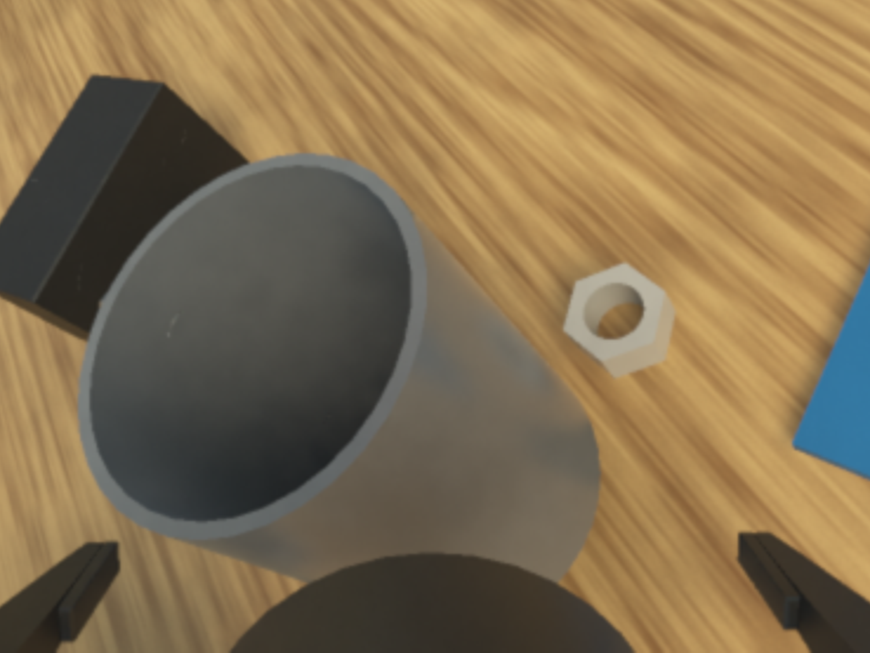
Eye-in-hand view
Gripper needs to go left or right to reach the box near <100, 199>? left
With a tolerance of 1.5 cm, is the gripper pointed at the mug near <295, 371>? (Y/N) N
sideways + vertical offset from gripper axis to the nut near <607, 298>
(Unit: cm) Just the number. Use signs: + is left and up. [-5.2, +2.2]
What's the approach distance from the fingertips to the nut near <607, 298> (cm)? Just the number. 10.4
